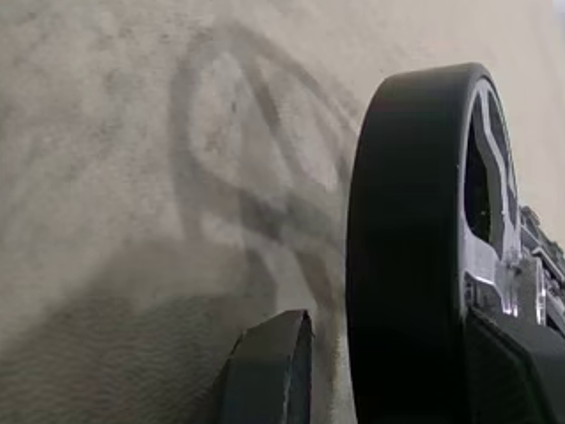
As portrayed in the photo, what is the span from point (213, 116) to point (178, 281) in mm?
37

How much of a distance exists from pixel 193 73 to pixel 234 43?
0.02m

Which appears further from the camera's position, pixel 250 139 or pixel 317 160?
pixel 317 160

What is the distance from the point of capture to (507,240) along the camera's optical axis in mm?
140

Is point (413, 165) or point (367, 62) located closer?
point (413, 165)

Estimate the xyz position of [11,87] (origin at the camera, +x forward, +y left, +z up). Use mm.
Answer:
(91, 33, 15)

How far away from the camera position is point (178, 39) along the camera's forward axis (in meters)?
0.13

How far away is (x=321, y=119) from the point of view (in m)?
0.16

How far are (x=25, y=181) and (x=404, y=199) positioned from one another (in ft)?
0.16

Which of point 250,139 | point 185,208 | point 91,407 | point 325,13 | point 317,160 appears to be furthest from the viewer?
point 325,13

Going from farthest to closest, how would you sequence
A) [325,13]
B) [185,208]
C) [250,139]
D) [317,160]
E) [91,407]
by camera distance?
1. [325,13]
2. [317,160]
3. [250,139]
4. [185,208]
5. [91,407]

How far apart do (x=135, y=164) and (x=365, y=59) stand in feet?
0.38

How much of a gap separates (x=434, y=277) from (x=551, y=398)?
26 mm

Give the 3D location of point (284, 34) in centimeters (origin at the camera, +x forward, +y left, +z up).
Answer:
(16.5, -0.1, 4.0)

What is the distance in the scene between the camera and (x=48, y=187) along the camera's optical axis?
9.0 centimetres

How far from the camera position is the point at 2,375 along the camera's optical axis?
0.07 meters

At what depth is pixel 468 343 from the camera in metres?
0.09

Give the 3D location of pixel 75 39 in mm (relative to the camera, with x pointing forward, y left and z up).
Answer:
(104, 29, 24)

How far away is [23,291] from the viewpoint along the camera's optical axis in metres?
0.08

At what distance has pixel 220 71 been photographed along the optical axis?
13.5cm

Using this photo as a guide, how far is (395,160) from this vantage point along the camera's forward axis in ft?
0.33

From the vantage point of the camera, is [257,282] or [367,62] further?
[367,62]

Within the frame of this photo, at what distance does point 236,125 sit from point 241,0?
0.04 metres
